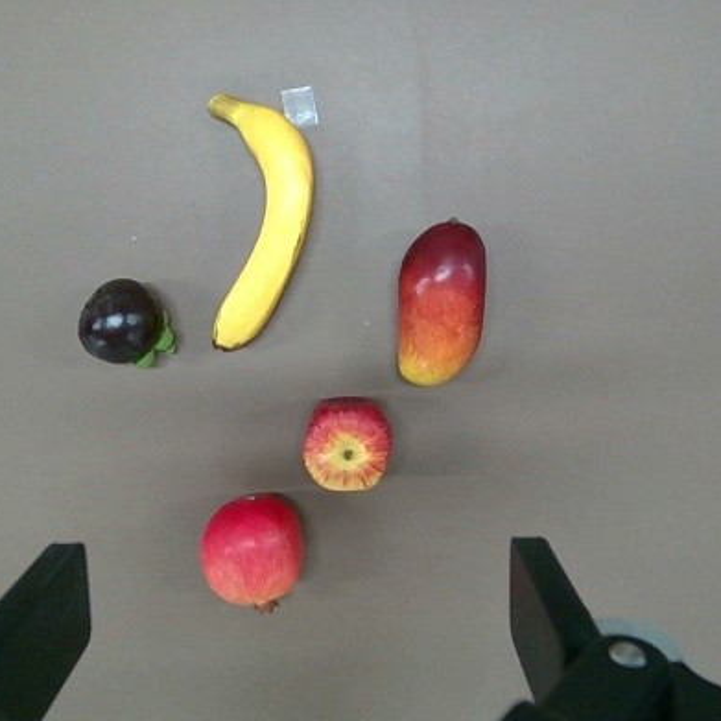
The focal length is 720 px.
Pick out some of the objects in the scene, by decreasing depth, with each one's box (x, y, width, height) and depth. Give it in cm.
clear tape piece: [280, 87, 39, 42], 54.3 cm
yellow banana: [208, 94, 105, 256], 51.5 cm
red apple: [201, 494, 103, 118], 51.4 cm
red apple: [302, 396, 91, 95], 50.5 cm
red apple: [398, 219, 89, 166], 49.6 cm

